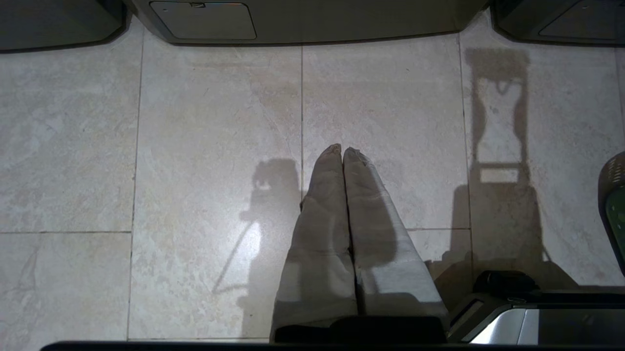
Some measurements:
1. Find the tiled floor and give the pixel. It may not be in the frame, in which case answer "None".
(195, 146)
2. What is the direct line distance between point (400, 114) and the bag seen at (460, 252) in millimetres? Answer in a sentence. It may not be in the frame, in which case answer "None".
None
